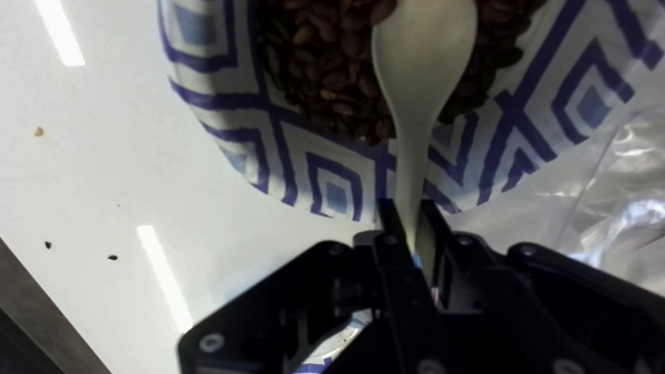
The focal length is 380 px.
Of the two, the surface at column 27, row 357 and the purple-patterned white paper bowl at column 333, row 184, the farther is the surface at column 27, row 357.
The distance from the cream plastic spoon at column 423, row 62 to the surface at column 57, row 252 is 0.22 m.
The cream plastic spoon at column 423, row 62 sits 0.14 m from the camera.
